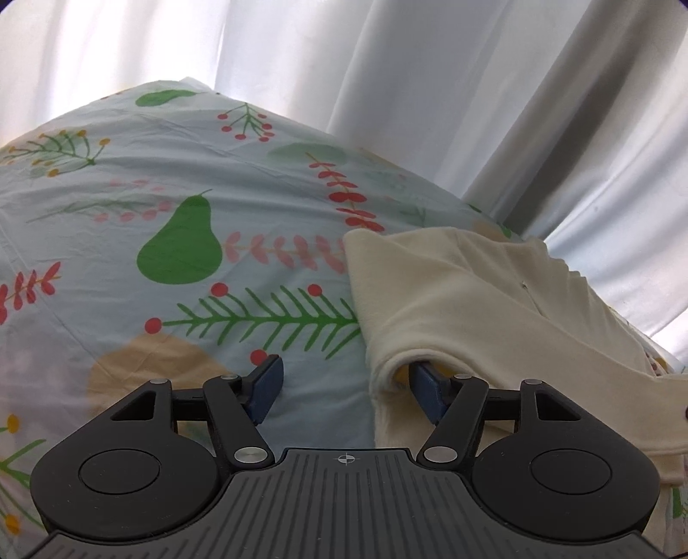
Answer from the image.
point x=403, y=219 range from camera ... 0.289 meters
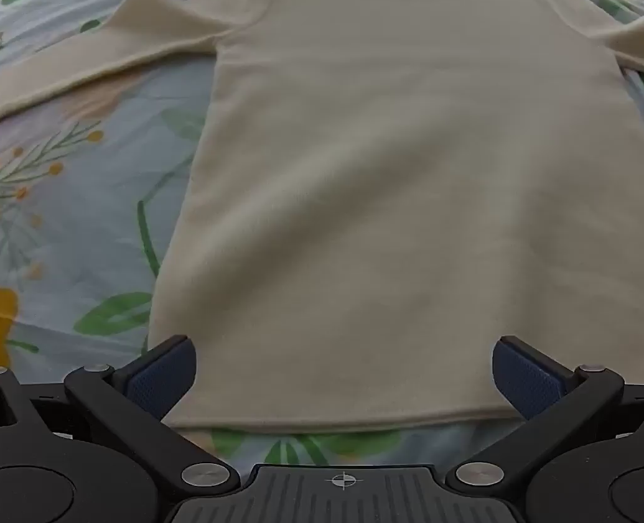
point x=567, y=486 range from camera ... 0.055 meters
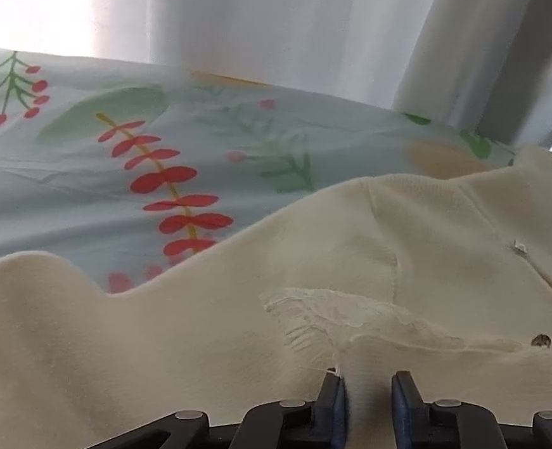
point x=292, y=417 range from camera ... 0.094 meters
